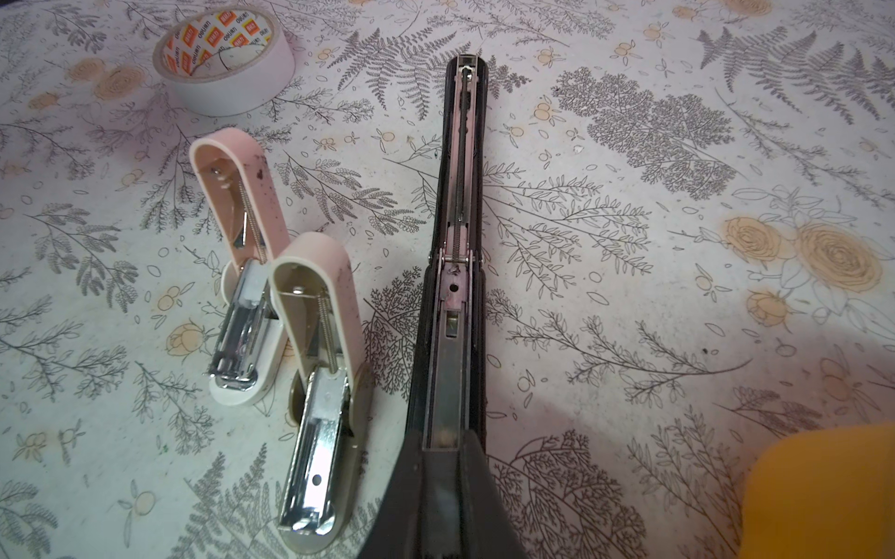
Please report the distance between the fingertips and the opened black stapler seen at x=457, y=218. [centimeters] No need to be exact. Answer in JSON.
Answer: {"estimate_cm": 10}
